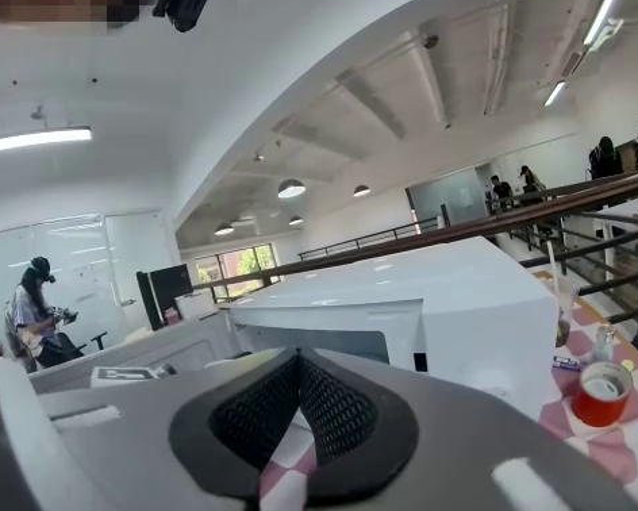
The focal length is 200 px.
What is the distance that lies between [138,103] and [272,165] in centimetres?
359.2

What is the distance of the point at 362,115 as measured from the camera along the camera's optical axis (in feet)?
13.259

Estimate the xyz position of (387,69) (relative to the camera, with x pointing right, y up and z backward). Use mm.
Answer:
(1327, 3346, -2831)

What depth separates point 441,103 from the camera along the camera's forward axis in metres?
3.665

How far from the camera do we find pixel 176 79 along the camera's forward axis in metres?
1.838

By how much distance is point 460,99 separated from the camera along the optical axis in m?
3.744

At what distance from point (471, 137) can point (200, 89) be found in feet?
21.455

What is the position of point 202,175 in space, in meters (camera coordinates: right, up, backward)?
(-1.436, 0.990, -2.167)

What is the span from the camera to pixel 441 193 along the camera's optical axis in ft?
18.863

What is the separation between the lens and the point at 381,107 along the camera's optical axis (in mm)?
4040

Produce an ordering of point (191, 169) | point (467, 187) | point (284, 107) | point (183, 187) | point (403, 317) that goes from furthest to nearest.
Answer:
point (467, 187) → point (183, 187) → point (191, 169) → point (284, 107) → point (403, 317)

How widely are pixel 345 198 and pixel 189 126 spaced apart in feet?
17.143

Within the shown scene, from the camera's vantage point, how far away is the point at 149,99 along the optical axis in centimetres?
187.8

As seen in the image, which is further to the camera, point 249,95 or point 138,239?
point 138,239

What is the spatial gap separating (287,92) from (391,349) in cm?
166.5

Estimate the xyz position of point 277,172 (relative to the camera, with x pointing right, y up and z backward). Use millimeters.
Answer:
(-1130, 2320, -5330)

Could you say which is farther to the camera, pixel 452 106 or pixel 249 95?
pixel 452 106

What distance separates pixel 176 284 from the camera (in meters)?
1.628

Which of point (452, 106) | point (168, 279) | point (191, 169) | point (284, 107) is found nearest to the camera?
point (284, 107)

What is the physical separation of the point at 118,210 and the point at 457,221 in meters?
8.242

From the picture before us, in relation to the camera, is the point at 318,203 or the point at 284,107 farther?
the point at 318,203

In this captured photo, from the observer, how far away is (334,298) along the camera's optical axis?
25.3 cm

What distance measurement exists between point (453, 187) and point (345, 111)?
4.028 m
